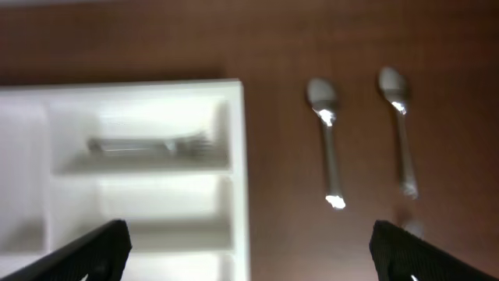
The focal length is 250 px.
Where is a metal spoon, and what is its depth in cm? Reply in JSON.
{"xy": [321, 93], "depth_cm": 38.0}
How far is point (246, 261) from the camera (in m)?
0.316
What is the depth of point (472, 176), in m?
0.370
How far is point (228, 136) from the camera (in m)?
0.374
